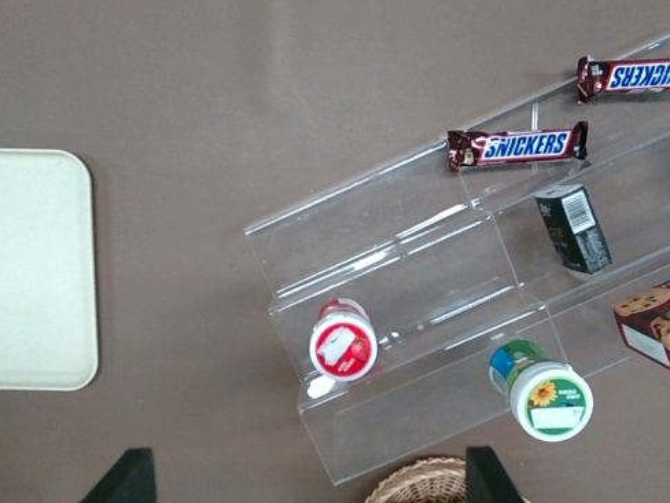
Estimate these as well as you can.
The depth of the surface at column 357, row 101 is 56.6 centimeters.
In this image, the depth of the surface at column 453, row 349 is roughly 57.0 centimeters.
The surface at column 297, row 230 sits 57.8 centimeters from the camera.
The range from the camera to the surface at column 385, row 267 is 57.6 centimeters.
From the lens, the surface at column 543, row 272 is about 57.5 centimeters away.
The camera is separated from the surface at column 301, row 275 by 58.0 centimeters.
